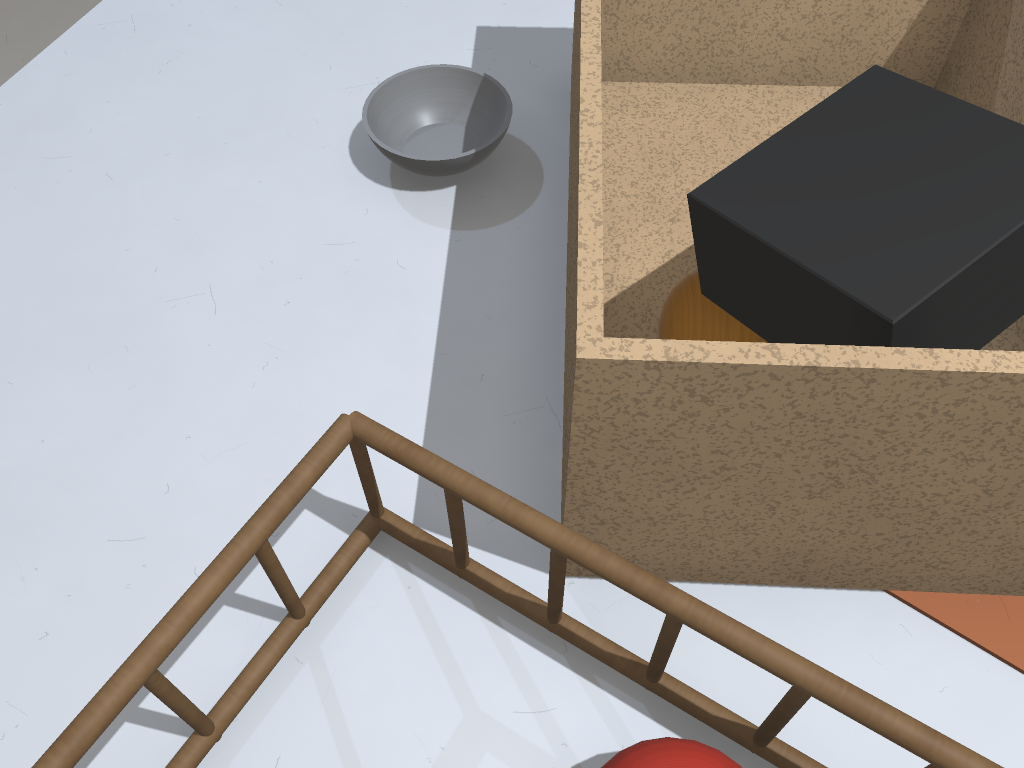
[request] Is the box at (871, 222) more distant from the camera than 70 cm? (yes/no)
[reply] No
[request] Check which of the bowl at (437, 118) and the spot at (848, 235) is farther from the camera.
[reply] The bowl at (437, 118)
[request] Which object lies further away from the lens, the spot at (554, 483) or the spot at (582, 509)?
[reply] The spot at (554, 483)
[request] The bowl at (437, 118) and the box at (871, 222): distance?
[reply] About 35.0 cm
